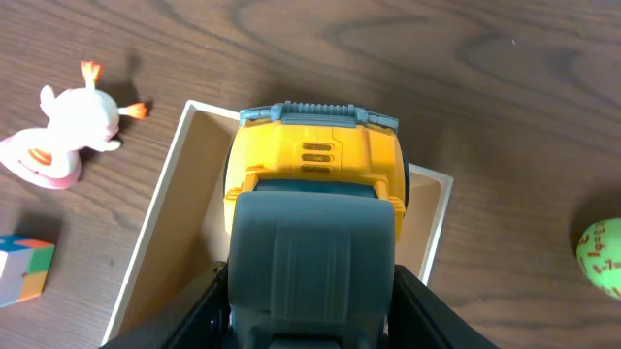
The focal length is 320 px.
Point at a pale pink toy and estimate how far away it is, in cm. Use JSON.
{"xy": [40, 156], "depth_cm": 27.3}
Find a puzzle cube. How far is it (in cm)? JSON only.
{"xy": [26, 253], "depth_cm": 28.2}
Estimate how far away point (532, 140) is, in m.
0.301
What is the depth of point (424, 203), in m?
0.223
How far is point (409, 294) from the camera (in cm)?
7.7
